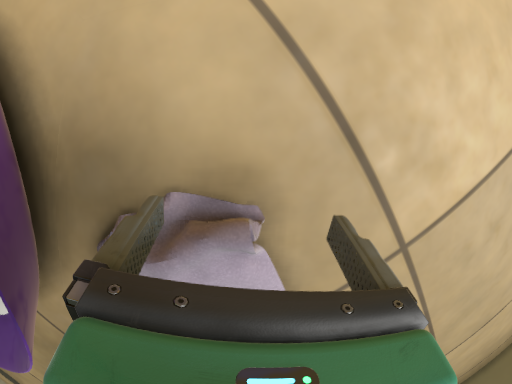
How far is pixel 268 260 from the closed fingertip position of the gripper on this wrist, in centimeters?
7.5

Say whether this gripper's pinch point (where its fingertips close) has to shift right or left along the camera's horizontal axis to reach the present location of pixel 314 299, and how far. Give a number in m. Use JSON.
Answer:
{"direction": "right", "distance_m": 0.023}

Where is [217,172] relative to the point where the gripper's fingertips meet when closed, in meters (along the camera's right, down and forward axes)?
(-0.028, -0.034, 0.048)

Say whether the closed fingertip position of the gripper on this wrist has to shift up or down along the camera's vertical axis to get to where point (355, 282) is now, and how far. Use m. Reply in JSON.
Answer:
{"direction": "down", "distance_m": 0.030}

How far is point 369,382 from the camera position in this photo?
0.149 feet

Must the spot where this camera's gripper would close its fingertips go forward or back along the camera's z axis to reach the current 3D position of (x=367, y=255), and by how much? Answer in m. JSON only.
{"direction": "back", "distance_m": 0.041}

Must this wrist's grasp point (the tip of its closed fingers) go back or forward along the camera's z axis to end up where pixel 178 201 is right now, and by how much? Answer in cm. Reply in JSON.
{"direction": "forward", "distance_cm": 4.8}

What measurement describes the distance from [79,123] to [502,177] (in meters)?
0.499

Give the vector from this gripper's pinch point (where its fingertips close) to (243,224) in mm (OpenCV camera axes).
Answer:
(-5, 6, 24)

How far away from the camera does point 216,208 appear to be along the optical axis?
22.3 cm

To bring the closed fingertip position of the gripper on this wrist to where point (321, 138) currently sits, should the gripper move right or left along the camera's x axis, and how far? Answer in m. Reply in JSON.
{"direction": "right", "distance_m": 0.059}

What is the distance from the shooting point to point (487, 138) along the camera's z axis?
21.0 centimetres

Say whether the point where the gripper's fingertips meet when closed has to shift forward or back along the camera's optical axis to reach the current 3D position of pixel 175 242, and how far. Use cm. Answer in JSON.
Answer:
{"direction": "forward", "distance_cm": 2.9}

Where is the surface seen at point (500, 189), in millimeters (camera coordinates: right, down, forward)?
(342, -4, 241)

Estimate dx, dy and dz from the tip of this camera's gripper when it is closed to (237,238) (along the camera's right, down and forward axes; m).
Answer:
(-0.009, 0.016, 0.021)

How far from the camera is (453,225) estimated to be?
256 mm

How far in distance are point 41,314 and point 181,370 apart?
18.03 inches

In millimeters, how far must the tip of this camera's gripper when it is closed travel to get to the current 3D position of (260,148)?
68

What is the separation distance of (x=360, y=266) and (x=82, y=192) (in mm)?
244

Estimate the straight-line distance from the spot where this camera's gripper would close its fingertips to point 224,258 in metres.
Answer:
0.059
